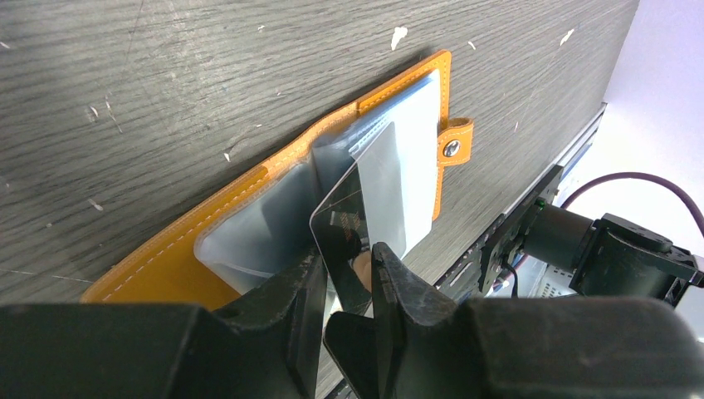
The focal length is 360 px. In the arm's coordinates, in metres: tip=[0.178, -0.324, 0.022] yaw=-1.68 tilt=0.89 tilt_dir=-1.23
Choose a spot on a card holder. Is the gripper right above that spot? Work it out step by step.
Card holder: at (159, 274)
Spot straight below the gripper: (345, 244)
Error right in the image: about -0.067 m
Error up in the image: about 0.023 m (measured in the arm's xy plane; from this camera angle, the point appears below the landing spot)
Image right, in the arm's axes = (cos(yaw), sin(yaw)) = (cos(-1.68), sin(-1.68)) = (-0.109, -0.994)
Image up, in the arm's axes = (-sin(yaw), cos(yaw)) = (0.994, -0.109)
Move = error right * image right + error up * image up = -0.067 * (-0.109, -0.994) + 0.023 * (0.994, -0.109) = (0.030, 0.064) m
New position = tip + move = (0.178, -0.324) + (0.030, 0.064) = (0.208, -0.260) m
Distance to move = sqrt(0.030^2 + 0.064^2) = 0.071 m
Lined up (within 0.02 m)? 0.071 >= 0.02, so no
